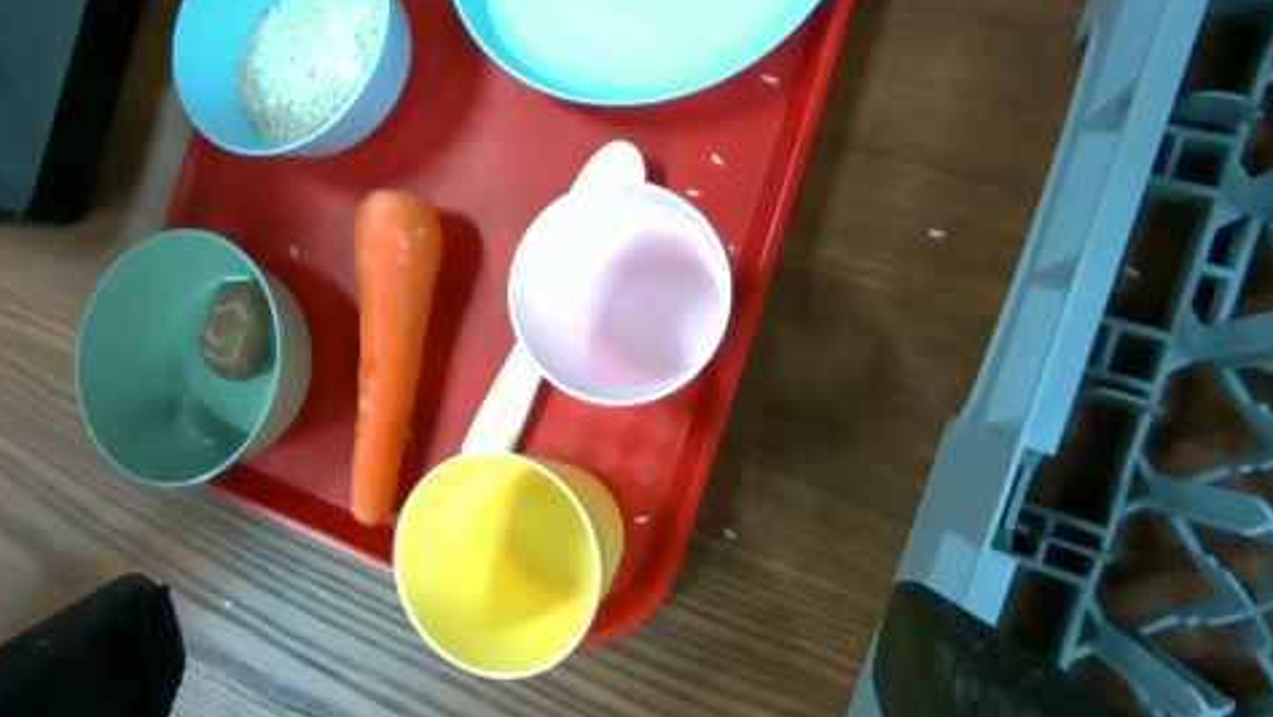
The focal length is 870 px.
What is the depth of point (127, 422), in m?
0.423
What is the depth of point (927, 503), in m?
0.318
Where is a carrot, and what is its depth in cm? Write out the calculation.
Location: (398, 234)
Endpoints: (395, 487), (399, 192)
Span in pixels = √((399 - 395)² + (487 - 192)²) = 295 px
Real span ≈ 13.2 cm
Depth = focal length · real span / span in pixels = 870 · 13.2 / 295 = 38.9 cm
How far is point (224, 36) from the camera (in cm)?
43.7
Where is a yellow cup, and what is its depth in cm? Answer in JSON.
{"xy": [511, 519], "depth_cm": 36.4}
